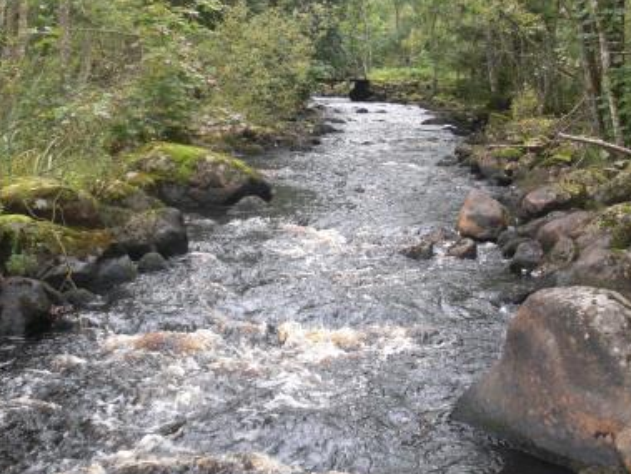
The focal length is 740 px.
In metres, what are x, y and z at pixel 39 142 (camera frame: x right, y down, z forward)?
(-5.49, -1.88, 14.71)

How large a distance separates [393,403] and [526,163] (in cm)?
1457

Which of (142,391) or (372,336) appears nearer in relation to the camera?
(142,391)

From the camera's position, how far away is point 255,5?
3566 centimetres

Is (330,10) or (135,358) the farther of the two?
(330,10)

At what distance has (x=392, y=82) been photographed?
51162 millimetres

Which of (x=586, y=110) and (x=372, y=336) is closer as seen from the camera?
(x=372, y=336)

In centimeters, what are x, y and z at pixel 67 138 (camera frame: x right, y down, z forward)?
(-494, -195, 1474)

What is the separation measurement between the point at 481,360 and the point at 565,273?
2505mm

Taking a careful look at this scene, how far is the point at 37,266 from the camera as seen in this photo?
1103 centimetres

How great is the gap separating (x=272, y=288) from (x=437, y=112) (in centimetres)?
2950

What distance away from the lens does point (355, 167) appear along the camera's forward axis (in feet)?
77.3

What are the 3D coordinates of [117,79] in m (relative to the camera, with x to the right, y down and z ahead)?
(-4.79, -3.82, 17.92)

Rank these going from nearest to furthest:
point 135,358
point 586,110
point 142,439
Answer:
point 142,439, point 135,358, point 586,110

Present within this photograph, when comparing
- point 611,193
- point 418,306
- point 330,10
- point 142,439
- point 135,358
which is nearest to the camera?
point 142,439

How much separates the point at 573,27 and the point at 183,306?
1400cm

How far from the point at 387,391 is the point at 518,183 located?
1317 cm

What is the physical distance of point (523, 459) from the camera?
6.93 meters

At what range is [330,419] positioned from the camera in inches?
303

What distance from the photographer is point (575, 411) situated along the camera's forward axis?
6.68 meters

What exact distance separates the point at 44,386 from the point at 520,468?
5221mm

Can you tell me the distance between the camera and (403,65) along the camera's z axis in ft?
207

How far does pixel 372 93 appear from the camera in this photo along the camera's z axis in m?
49.6
